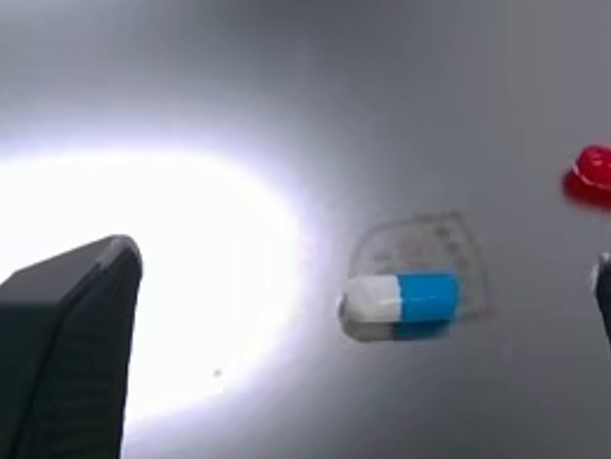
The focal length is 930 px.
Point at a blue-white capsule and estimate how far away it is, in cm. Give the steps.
Pixel: (380, 299)
Opposite edges: (344, 298), (458, 298)
Span in the image = 458 - 344 = 114 px
True span ≈ 1.9 cm
Distance = focal length × true span / span in the image = 930 × 1.9 / 114 = 15.5 cm
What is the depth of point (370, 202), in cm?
16.5
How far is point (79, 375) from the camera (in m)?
0.077
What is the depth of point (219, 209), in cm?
16.0
